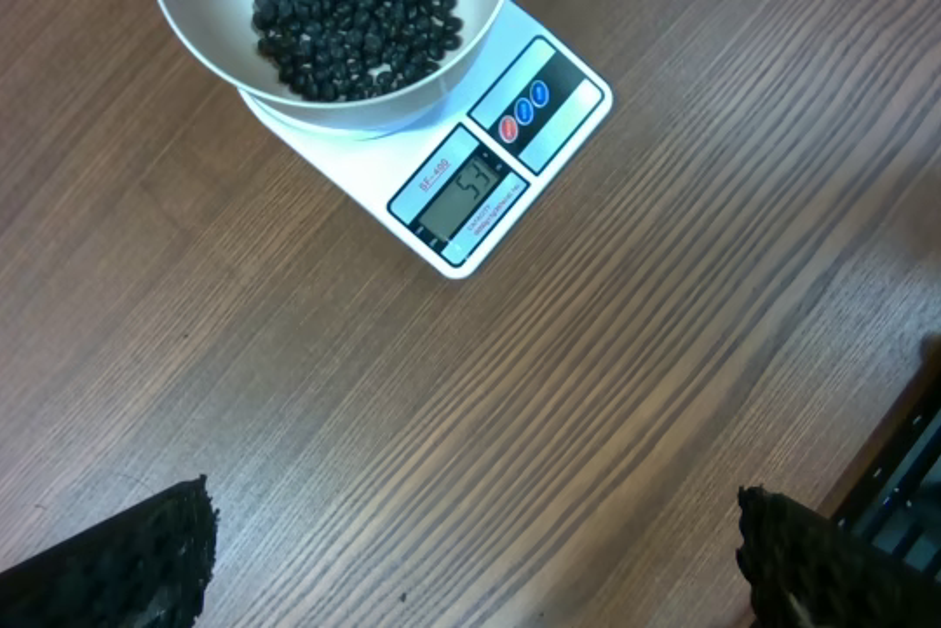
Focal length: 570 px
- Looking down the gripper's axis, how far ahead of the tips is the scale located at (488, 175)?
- 261 mm
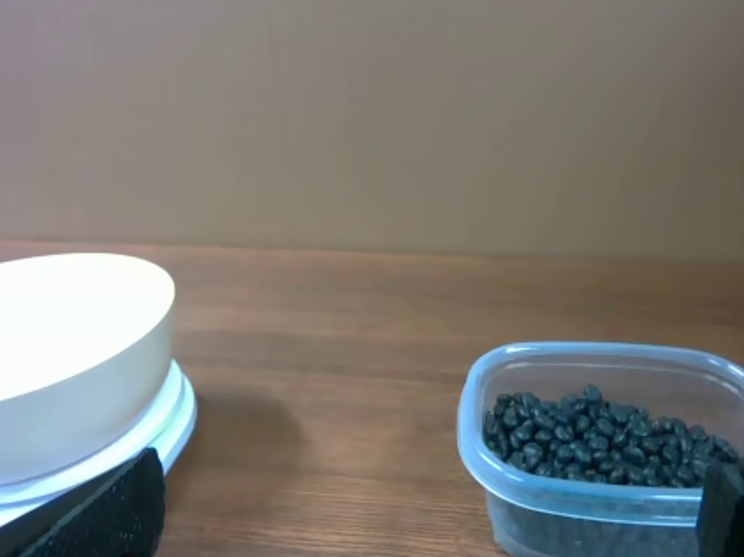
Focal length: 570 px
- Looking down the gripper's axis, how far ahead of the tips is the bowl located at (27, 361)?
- 232 mm
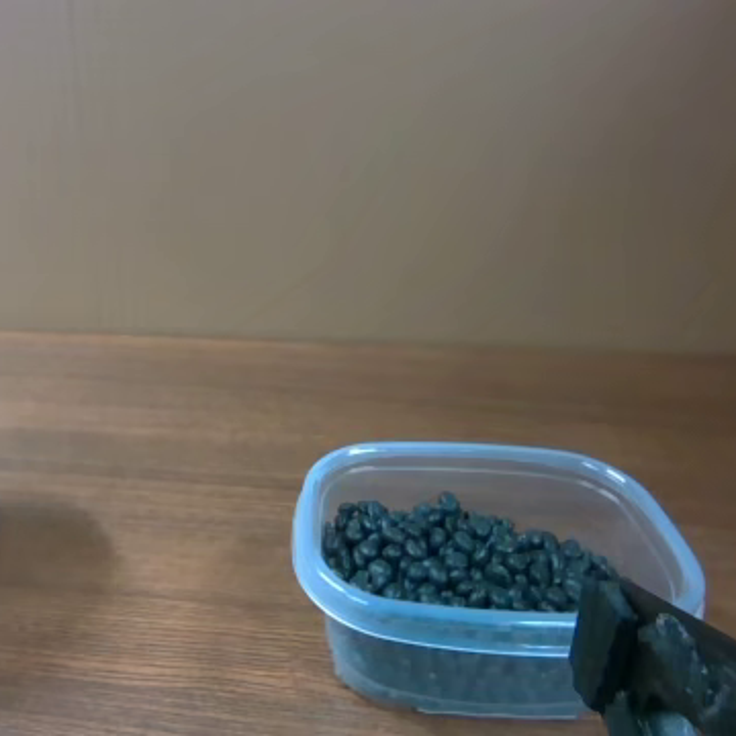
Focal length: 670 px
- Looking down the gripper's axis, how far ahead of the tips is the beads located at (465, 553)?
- 158 mm
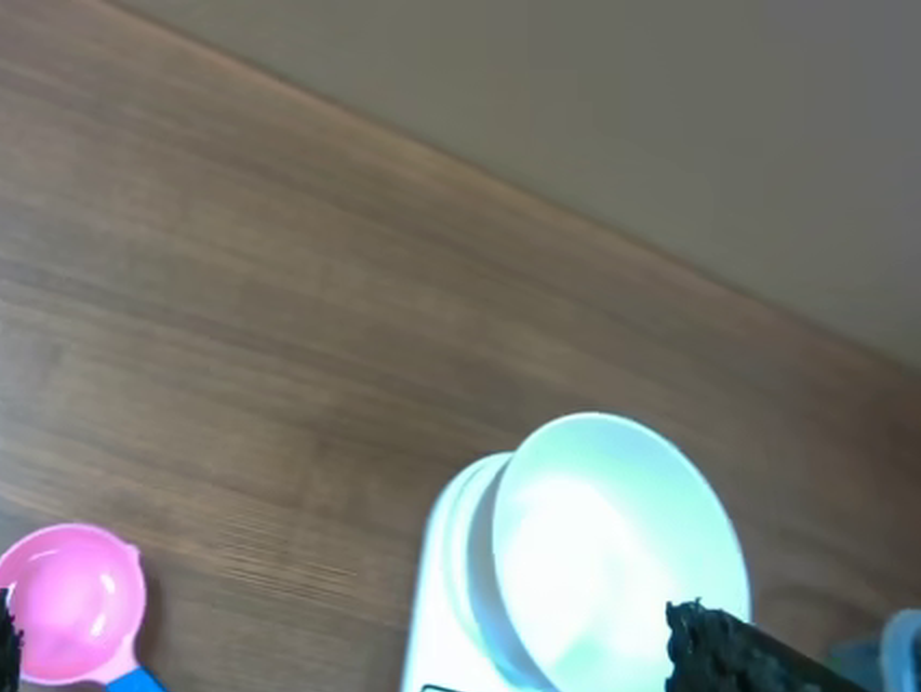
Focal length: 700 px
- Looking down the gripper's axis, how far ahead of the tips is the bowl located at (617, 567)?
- 275 mm
